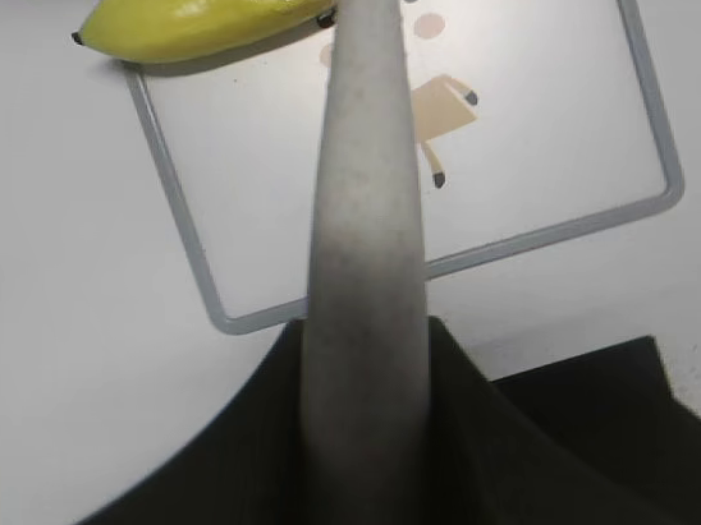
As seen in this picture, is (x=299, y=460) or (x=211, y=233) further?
(x=211, y=233)

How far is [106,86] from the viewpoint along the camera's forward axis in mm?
286

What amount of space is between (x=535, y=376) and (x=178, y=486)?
0.796ft

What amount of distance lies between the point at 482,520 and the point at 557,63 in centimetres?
24.1

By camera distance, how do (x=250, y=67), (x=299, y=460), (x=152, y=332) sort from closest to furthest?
(x=299, y=460)
(x=250, y=67)
(x=152, y=332)

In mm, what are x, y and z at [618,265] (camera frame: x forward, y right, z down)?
(278, 120, 1)

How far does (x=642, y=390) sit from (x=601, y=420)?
0.023 metres

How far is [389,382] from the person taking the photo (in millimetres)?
86

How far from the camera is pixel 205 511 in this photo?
0.065 m

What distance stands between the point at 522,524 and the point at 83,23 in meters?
0.263

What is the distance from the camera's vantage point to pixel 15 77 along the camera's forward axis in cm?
28.9

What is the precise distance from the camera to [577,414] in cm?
28.7

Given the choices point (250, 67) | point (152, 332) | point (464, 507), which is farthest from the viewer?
point (152, 332)

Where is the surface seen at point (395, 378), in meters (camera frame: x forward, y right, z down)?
(0.086, 0.006, 0.016)

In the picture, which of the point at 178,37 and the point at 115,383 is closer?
the point at 178,37

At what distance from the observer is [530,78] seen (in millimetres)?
265

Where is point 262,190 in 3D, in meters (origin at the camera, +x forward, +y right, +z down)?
(0.283, -0.039, -0.032)

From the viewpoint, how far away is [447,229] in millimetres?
278

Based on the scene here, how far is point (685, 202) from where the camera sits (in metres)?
0.270

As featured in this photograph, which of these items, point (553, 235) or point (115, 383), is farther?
point (115, 383)

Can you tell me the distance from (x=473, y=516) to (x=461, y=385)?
0.097 feet

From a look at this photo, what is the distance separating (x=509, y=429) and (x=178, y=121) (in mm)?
239

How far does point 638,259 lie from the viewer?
0.277m
